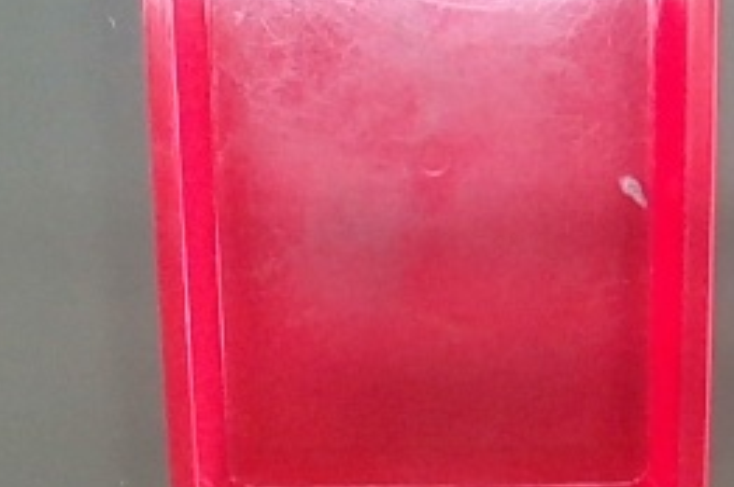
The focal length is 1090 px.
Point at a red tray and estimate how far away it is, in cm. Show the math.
Pixel: (432, 79)
Opposite edges: (158, 213), (713, 204)
Size in pixels = sqrt((713 - 158)**2 + (213 - 204)**2) = 555 px
Physical size ~ 26.3 cm
Distance from the camera = focal length * physical size / size in pixels = 1090 * 26.3 / 555 = 51.7 cm
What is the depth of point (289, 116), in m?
0.535
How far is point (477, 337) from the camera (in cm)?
55.1
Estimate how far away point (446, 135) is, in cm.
53.5
